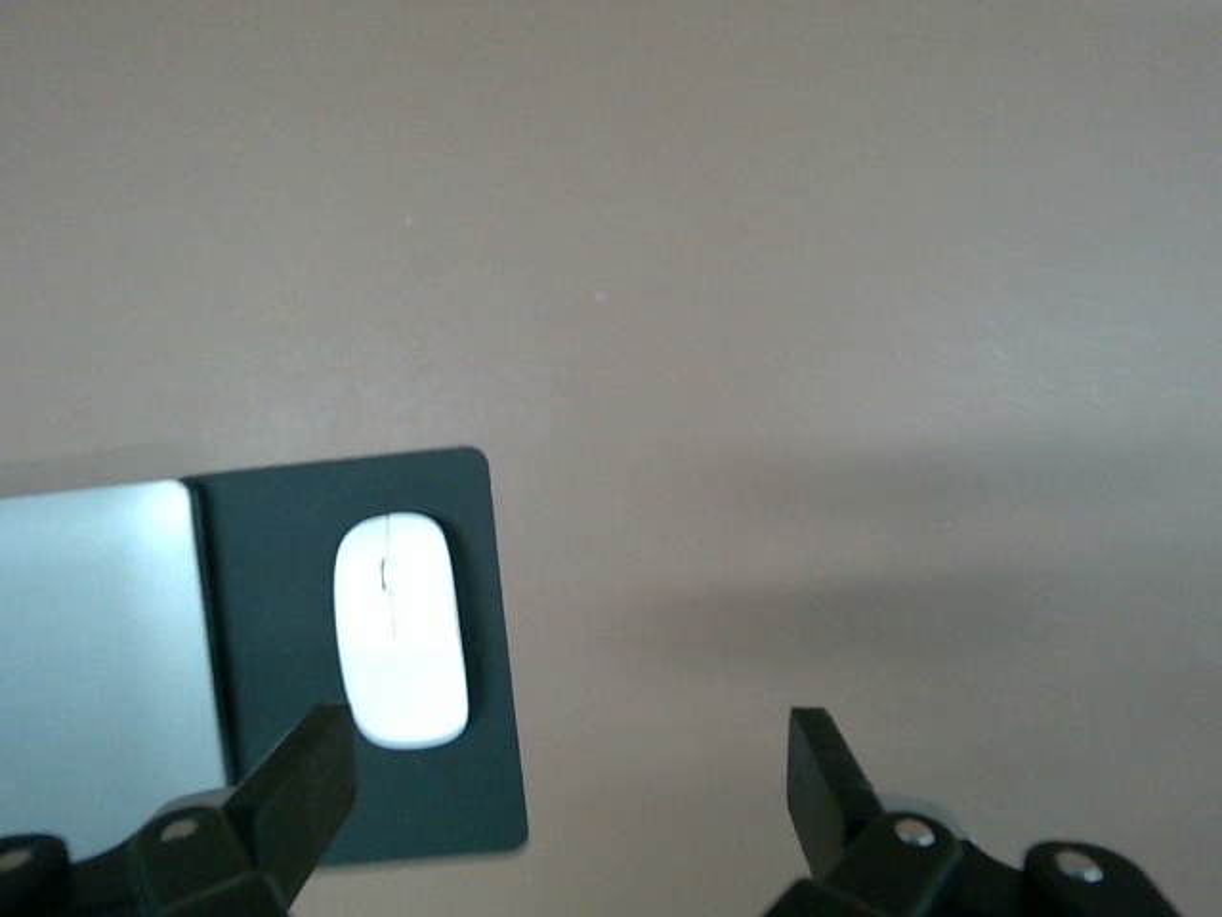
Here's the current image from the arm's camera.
**Question:** After turning the image 90 degrees counterclockwise, is the silver laptop above or below the white mouse?
**Answer:** below

**Question:** Would the white mouse have to move leftward in the picture to reach its centre?
**Answer:** no

**Question:** Which half of a mirrored copy of this photo contains the silver laptop, right or left?
**Answer:** right

